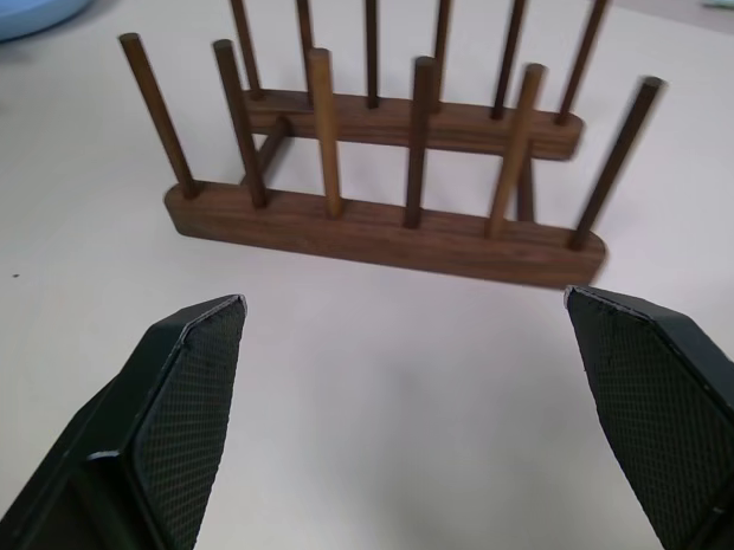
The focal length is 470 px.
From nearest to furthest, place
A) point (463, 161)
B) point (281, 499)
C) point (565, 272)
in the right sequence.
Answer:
point (281, 499), point (565, 272), point (463, 161)

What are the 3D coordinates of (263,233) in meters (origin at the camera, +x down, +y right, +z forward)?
(-0.021, -0.053, 0.237)

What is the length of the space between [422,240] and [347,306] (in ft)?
0.15

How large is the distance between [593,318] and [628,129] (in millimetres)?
93

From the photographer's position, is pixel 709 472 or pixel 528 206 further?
pixel 528 206

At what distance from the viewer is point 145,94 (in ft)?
0.66

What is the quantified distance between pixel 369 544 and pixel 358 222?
0.14 metres

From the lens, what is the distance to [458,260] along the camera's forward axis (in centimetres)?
21.8

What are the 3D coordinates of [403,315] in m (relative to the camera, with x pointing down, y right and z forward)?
(0.018, 0.016, 0.214)

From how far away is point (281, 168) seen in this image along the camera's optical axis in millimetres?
280

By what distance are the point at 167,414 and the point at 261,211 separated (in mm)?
181

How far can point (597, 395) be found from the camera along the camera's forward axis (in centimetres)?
9.0

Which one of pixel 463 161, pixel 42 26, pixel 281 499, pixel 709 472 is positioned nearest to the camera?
pixel 709 472

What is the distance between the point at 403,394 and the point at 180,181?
0.15 m

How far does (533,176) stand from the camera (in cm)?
27.2

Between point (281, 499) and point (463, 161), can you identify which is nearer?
point (281, 499)

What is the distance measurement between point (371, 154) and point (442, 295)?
0.387ft

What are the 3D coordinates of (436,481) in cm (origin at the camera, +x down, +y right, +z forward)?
(7.4, 2.4, 16.5)

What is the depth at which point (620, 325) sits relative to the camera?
0.08 m

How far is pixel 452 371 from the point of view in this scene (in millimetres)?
193

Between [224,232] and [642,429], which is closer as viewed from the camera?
[642,429]

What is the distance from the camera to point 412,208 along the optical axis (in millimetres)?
211

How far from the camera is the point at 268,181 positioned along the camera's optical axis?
0.27 metres
